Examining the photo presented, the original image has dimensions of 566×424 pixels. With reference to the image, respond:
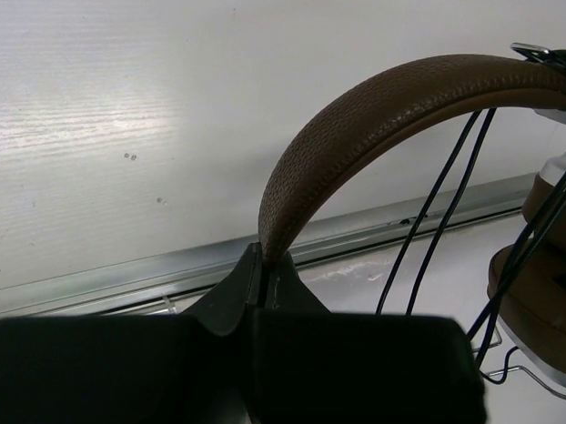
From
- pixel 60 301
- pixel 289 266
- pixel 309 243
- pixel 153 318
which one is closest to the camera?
pixel 153 318

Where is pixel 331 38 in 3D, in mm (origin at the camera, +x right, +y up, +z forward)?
(43, 151, 311)

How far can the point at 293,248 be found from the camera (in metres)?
0.338

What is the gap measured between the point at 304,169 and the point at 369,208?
10.12 inches

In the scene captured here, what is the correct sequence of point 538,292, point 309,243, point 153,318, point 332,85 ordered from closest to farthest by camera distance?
point 153,318, point 538,292, point 332,85, point 309,243

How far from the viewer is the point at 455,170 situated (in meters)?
0.376

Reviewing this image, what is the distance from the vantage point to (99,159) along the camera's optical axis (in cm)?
27.2

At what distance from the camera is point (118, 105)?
27.0 cm

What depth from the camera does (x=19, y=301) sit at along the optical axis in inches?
10.73

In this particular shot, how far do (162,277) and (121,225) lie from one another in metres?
0.055

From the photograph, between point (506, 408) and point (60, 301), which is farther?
point (506, 408)

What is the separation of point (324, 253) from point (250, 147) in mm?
122

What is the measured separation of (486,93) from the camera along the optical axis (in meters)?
0.099

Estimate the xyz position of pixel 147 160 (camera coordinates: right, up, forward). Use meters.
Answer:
(-0.107, 0.041, 0.283)

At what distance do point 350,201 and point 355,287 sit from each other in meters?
0.085

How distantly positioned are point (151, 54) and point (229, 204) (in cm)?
13.1

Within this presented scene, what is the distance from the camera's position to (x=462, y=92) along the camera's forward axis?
0.321 ft

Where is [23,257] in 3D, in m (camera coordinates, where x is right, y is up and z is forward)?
(-0.196, -0.035, 0.267)

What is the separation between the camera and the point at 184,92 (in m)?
0.283

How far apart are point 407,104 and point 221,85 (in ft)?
0.727

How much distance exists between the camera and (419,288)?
0.377 metres

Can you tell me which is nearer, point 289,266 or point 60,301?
point 289,266

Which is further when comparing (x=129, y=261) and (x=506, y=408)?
(x=506, y=408)
